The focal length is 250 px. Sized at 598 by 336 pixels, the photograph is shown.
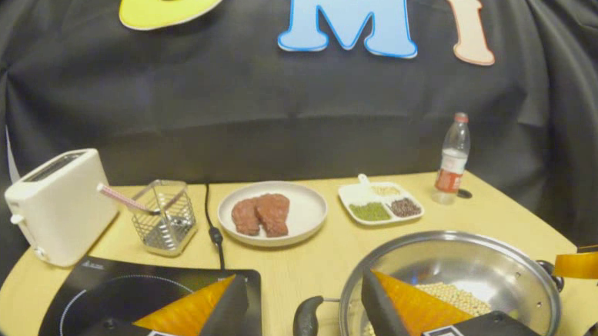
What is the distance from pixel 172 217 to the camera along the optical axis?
1.339ft

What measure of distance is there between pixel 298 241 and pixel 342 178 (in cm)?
30.5

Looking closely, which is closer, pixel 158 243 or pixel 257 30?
pixel 158 243

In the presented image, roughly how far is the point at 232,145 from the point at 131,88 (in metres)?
0.310

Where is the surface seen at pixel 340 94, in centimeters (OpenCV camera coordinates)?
(10.0, -20.1, 55.9)

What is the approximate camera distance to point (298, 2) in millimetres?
455

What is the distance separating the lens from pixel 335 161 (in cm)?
63.0

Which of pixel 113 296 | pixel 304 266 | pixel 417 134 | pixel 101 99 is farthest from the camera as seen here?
pixel 417 134

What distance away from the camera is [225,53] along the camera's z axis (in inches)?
19.10

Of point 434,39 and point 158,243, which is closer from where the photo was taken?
point 158,243

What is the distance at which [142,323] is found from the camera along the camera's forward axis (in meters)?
0.072

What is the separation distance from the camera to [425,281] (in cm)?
26.5

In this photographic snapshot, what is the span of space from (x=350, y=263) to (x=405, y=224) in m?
0.162

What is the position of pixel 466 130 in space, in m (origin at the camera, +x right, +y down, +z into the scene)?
(0.375, -0.096, 0.452)

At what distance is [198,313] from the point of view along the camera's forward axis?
9.3cm

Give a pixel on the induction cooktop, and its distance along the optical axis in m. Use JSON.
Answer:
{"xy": [112, 282], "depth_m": 0.228}

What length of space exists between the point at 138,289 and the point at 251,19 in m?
0.615

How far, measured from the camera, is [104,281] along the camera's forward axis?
0.225m
